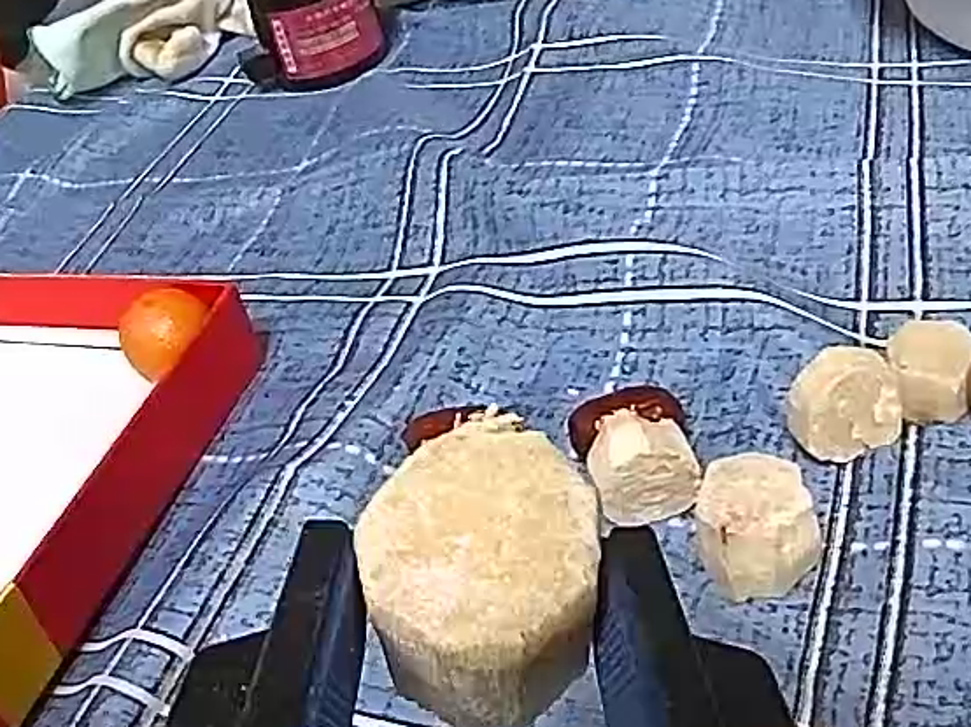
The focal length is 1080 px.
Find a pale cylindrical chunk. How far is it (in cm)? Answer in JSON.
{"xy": [479, 587], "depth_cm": 10.5}
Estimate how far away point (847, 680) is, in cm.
19.8
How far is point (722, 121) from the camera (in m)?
0.38
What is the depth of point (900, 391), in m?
0.24
